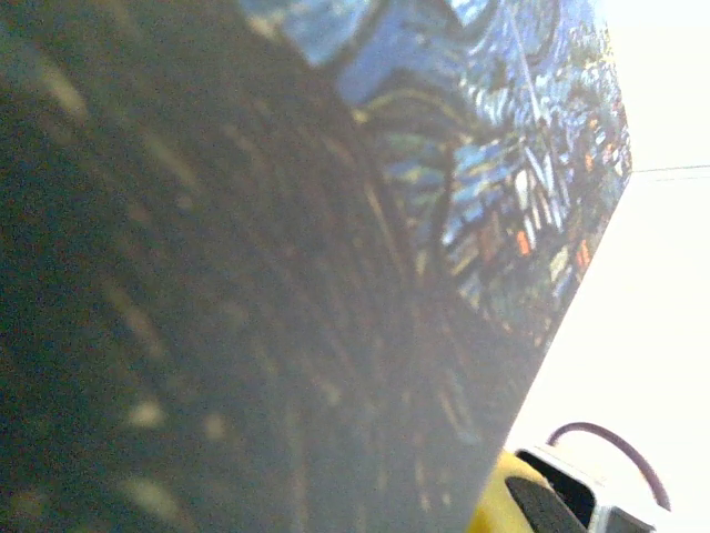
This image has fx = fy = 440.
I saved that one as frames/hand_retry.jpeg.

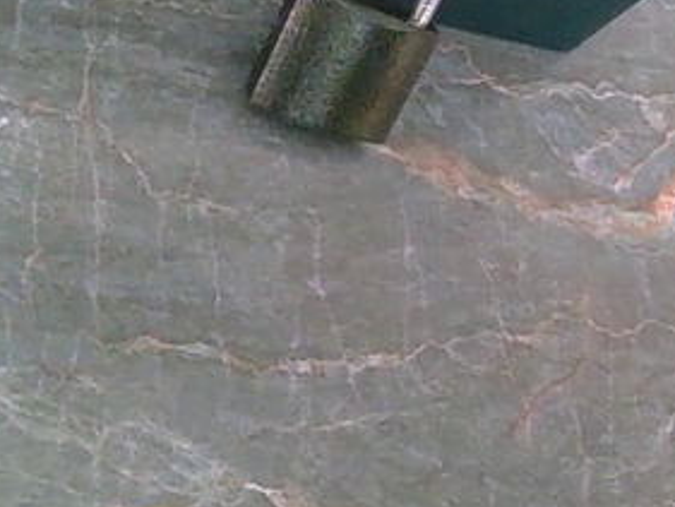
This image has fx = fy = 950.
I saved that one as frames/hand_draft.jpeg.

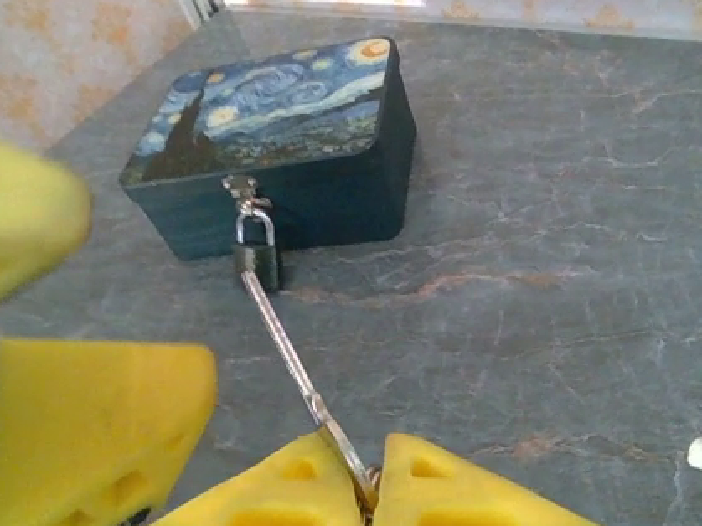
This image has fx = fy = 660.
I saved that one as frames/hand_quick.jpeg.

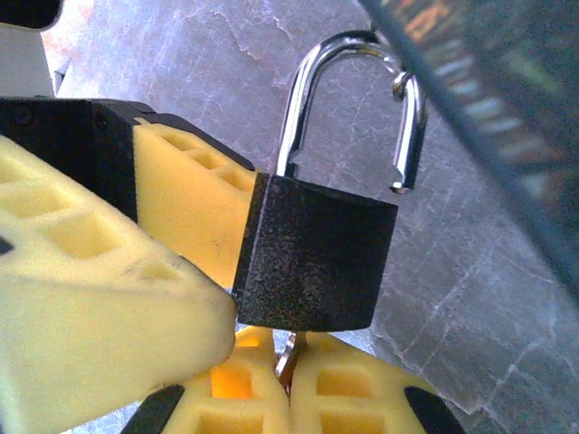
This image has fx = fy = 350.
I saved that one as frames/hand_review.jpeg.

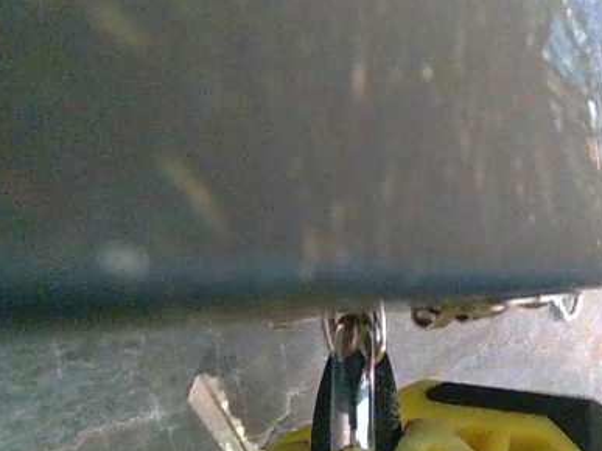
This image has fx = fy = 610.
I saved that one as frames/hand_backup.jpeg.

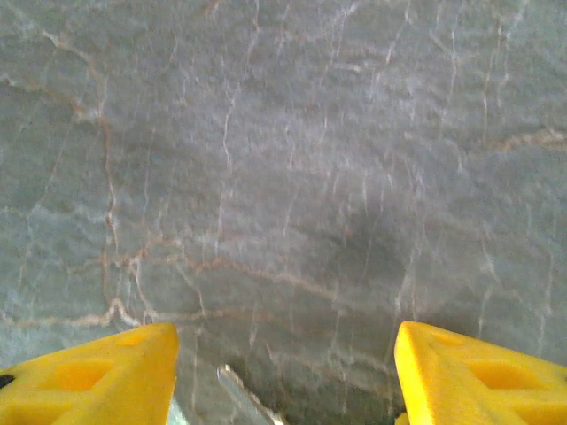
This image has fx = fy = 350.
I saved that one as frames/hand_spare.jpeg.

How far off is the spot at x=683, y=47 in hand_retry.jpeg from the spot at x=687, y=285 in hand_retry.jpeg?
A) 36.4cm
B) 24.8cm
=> A
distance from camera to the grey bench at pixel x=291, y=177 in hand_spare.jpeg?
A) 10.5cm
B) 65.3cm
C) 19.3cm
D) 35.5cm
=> A
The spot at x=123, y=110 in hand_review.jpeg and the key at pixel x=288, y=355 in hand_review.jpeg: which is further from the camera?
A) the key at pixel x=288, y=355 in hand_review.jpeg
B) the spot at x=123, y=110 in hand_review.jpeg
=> B
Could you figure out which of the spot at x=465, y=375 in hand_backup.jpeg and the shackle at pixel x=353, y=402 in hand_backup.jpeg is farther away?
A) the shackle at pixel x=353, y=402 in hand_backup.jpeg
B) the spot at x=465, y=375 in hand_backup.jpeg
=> B
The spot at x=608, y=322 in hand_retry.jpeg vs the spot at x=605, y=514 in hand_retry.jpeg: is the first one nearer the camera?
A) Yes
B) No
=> B
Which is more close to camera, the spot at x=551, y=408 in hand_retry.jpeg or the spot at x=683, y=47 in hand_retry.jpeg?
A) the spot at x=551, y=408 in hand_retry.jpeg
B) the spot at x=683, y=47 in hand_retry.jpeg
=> B
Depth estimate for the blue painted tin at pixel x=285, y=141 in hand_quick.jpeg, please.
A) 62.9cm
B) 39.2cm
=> B
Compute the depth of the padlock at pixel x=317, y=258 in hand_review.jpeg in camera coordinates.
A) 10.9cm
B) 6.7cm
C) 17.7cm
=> B
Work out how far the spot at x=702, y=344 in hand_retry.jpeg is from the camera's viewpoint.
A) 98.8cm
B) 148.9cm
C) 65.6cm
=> C
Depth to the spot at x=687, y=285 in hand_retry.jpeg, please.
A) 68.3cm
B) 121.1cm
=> A
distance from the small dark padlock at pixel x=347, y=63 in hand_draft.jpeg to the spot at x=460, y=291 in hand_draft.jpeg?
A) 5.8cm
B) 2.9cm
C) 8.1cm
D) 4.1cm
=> A
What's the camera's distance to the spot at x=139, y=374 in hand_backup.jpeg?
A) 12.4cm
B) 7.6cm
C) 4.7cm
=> A
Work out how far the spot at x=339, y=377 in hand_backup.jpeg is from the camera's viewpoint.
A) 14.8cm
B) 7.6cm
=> B
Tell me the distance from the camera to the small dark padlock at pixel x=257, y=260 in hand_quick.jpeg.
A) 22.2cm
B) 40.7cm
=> B
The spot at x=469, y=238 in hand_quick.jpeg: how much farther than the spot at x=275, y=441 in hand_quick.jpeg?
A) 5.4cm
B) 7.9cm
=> A
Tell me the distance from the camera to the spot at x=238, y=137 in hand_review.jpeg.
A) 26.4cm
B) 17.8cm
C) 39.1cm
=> B
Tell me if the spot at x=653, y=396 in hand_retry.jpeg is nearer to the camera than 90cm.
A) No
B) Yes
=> B
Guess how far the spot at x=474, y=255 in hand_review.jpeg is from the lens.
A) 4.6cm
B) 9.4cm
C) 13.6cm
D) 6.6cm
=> B
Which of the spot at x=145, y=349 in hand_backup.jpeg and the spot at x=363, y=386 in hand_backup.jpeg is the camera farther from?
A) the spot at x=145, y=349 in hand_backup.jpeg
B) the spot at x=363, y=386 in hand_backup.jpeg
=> A
